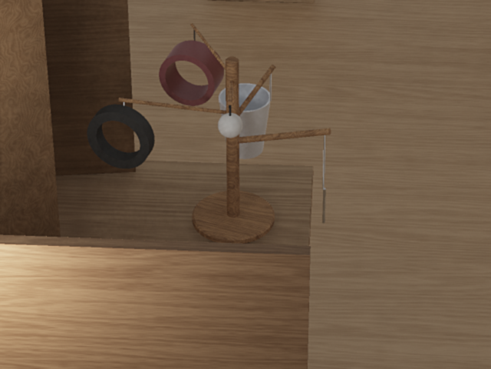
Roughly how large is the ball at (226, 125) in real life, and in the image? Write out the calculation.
True span ~ 3.8 cm
Opposite edges: (218, 125), (242, 125)
Apparent span = 242 - 218 = 24 px
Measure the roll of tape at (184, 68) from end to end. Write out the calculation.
True span ~ 9.6 cm
Opposite edges: (168, 56), (215, 91)
Apparent span = sqrt((215 - 168)**2 + (91 - 56)**2) = 59 px
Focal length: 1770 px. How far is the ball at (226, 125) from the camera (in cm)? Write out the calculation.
Depth = focal length * true span / apparent span = 1770 * 3.8 / 24 = 280.2 cm
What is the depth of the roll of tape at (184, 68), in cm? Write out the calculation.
Depth = focal length * true span / apparent span = 1770 * 9.6 / 59 = 288.0 cm
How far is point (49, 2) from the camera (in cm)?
294.6
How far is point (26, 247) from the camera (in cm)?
237.7
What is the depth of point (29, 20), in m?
2.619
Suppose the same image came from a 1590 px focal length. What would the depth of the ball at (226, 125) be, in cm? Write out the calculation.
Depth = focal length * true span / apparent span = 1590 * 3.8 / 24 = 251.8 cm
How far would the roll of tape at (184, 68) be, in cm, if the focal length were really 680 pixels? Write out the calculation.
Depth = focal length * true span / apparent span = 680 * 9.6 / 59 = 110.6 cm
